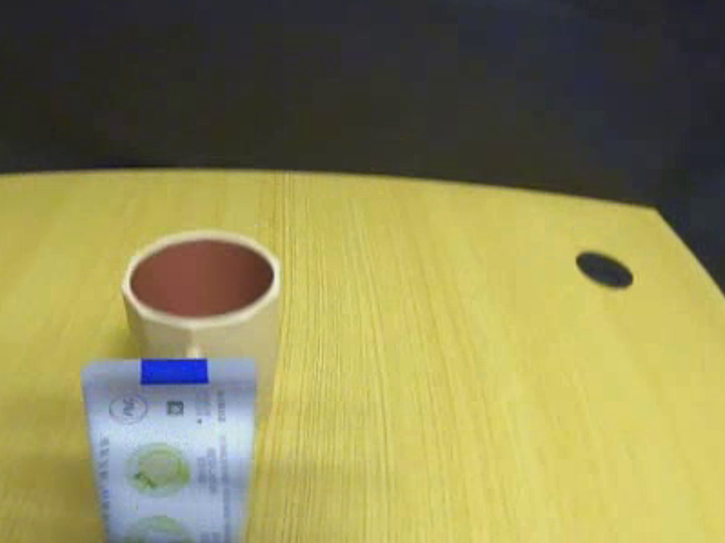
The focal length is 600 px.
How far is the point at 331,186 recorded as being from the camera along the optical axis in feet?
1.98

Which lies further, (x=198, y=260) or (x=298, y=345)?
(x=298, y=345)

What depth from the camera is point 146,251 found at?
304 millimetres

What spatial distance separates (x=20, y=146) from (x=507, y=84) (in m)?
0.49

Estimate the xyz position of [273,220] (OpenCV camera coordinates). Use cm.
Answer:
(-7.9, -5.2, 52.6)

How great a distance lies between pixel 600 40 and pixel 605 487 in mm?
410

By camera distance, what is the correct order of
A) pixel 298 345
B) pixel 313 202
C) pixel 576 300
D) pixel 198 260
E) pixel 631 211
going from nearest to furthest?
pixel 198 260
pixel 298 345
pixel 576 300
pixel 313 202
pixel 631 211

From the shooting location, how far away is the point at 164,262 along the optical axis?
1.023 ft

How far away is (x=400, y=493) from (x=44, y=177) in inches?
20.80

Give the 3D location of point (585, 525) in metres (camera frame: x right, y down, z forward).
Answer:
(0.139, 0.152, 0.291)

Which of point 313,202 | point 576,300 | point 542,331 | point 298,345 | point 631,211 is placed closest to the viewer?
point 298,345

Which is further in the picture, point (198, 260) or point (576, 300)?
point (576, 300)

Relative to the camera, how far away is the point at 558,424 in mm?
355

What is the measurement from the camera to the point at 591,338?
433mm

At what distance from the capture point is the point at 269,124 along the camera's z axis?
1.776 ft

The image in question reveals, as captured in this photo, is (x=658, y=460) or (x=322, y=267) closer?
(x=658, y=460)

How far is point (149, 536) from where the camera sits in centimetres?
10.2

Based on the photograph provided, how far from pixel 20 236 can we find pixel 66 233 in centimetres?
4.5

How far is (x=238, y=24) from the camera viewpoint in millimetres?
444

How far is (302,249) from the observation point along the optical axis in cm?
49.1

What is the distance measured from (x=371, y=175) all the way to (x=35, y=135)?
0.35m

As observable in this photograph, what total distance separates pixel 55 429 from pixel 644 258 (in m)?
0.55

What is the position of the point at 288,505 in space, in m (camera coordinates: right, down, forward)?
(-0.033, 0.137, 0.281)
